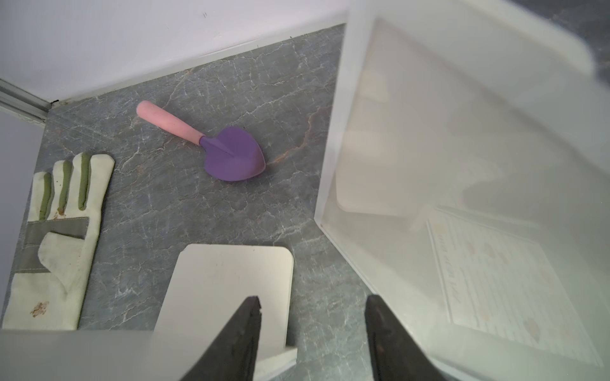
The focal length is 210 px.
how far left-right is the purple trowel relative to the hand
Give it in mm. Left 100 mm.
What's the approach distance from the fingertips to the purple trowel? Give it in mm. 218 mm.
